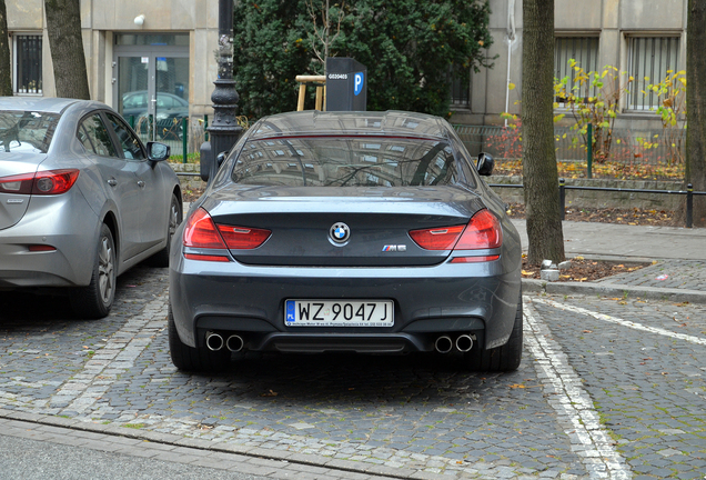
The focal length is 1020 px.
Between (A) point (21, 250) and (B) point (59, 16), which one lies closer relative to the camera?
(A) point (21, 250)

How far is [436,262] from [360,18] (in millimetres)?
15189

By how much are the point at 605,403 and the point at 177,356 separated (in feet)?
8.16

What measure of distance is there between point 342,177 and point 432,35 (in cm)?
1447

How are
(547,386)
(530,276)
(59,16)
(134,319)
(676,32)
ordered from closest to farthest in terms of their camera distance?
(547,386)
(134,319)
(530,276)
(59,16)
(676,32)

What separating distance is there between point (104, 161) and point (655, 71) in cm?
1709

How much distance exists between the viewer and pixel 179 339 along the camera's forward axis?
5.94 meters

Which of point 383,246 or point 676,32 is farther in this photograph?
point 676,32

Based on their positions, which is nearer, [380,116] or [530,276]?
[380,116]

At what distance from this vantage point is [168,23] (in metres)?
24.9

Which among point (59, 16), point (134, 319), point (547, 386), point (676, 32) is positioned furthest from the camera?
point (676, 32)

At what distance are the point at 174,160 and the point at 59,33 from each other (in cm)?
604

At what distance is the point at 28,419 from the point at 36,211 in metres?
2.15

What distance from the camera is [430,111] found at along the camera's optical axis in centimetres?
2098

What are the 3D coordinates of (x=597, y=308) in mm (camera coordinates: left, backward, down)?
(-2098, -8703, 585)

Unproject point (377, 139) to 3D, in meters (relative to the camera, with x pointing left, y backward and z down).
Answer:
(-0.15, -6.05, -0.60)

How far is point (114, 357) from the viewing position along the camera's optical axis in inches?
257

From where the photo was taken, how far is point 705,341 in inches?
286

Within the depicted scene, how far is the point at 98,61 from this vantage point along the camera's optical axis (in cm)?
2561

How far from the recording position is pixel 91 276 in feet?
24.0

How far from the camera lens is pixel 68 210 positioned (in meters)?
7.03

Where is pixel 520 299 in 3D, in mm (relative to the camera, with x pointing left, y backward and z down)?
(-989, -6008, 351)

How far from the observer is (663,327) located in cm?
784
